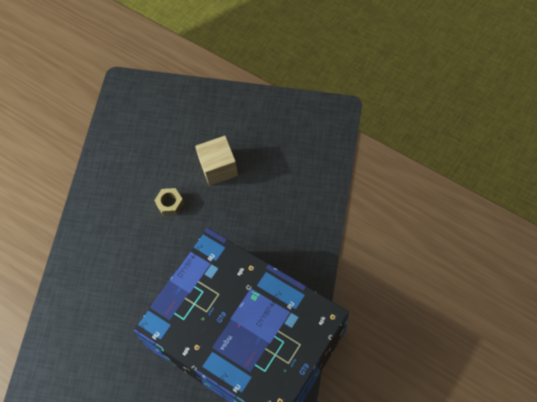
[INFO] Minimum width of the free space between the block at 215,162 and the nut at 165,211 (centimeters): 3.3
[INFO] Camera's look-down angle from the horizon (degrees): 66
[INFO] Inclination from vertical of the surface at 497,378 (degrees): 90
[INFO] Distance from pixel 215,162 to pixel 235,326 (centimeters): 19.1
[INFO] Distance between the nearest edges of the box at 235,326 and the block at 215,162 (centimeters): 7.7
